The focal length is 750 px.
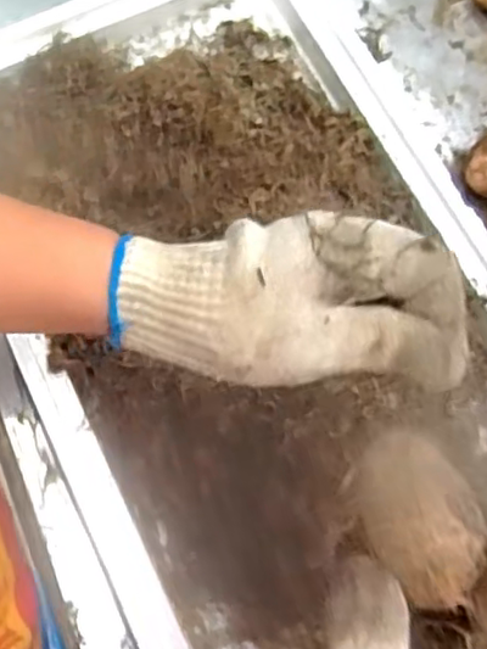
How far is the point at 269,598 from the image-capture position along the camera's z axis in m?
0.442

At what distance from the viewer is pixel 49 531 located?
0.458 metres

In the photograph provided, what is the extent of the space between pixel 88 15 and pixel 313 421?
30.3cm

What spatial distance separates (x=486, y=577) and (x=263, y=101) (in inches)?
12.66

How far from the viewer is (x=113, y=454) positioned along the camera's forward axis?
0.454 meters

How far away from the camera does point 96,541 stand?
1.443 feet

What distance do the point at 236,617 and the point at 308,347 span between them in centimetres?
22.3

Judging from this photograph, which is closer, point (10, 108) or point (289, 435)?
point (289, 435)

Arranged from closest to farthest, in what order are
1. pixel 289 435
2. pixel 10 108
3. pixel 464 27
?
pixel 289 435 < pixel 10 108 < pixel 464 27

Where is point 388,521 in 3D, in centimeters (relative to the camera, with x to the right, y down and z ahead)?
(4.7, 6.4, 27.4)

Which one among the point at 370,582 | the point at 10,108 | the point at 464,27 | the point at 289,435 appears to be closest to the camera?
the point at 370,582

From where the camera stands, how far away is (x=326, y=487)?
42.3cm

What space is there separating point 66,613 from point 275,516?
0.439ft

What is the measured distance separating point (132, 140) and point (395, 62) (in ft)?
0.734

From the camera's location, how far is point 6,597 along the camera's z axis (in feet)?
1.192

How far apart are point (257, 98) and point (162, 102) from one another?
7.2 cm

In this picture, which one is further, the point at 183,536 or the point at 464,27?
the point at 464,27

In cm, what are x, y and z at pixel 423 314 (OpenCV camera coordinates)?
(6.8, -0.6, 30.7)

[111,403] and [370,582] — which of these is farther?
[111,403]

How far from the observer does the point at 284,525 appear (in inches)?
17.05

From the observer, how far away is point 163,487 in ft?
1.474

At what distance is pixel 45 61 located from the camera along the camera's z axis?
0.470 meters

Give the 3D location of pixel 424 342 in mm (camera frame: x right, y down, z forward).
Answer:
(67, 5, 301)
